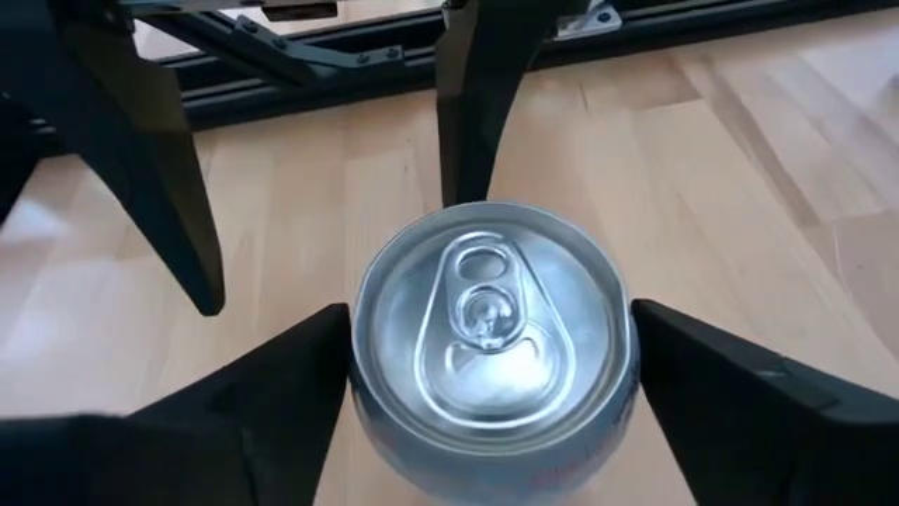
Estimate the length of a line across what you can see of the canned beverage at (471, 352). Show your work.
Physical size ≈ 5.6 cm
Edges: (355, 350), (638, 357)
Apparent size = sqrt((638 - 355)^2 + (357 - 350)^2) = 283 px
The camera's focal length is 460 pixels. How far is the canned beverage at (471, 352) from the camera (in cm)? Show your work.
Depth = focal length * physical size / apparent size = 460 * 5.6 / 283 = 9.1 cm
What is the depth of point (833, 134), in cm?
26.4
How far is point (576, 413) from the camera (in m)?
0.083
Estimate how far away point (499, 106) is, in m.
0.120
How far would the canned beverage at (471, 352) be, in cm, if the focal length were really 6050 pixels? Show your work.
Depth = focal length * physical size / apparent size = 6050 * 5.6 / 283 = 119.7 cm
